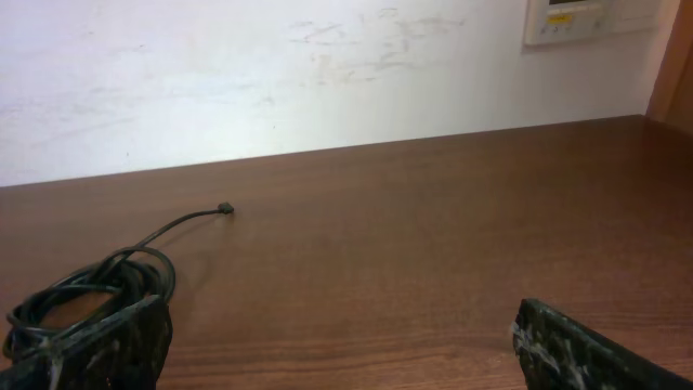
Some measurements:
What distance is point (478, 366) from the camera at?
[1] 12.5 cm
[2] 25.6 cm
[2] 25.6 cm
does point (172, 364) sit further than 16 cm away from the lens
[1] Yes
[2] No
[1] Yes
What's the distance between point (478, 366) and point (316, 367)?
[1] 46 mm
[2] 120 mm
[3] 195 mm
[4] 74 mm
[2] 120 mm
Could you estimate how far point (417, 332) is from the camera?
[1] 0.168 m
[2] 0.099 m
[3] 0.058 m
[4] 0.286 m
[4] 0.286 m
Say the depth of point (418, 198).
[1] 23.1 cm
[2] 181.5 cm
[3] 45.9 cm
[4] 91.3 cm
[3] 45.9 cm
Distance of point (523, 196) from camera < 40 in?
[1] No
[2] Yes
[2] Yes
